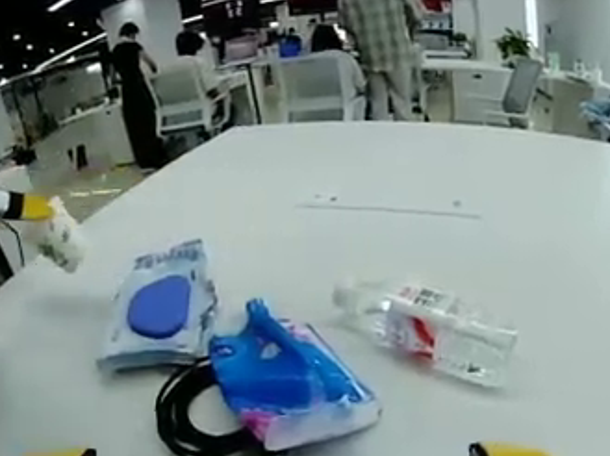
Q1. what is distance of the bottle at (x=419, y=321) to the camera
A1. 29.7 cm or so.

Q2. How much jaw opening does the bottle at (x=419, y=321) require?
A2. It's about 5.6 cm across.

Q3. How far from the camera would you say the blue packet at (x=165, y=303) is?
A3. The depth is 42.4 cm.

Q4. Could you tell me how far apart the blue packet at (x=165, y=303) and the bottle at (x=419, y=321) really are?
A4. I get 26.9 cm.

